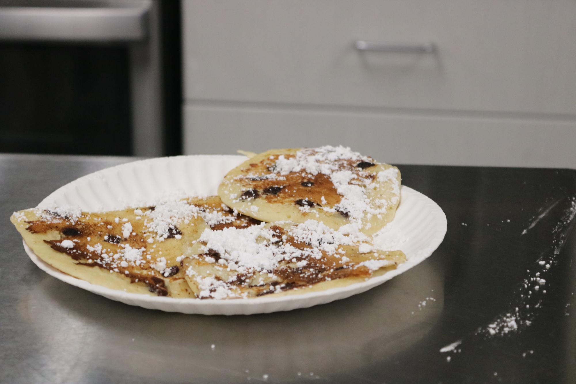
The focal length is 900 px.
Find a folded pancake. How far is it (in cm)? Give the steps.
Location: (126, 241)
Opposite edges: (28, 244), (257, 222)
Apparent size = √((257 − 28)² + (244 − 222)²) = 230 px
Real size ≈ 12.6 cm
Depth = focal length × real size ÷ apparent size = 900 × 12.6 ÷ 230 = 49.3 cm
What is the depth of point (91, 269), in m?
0.46
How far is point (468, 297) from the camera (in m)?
0.48
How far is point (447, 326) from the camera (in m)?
0.45
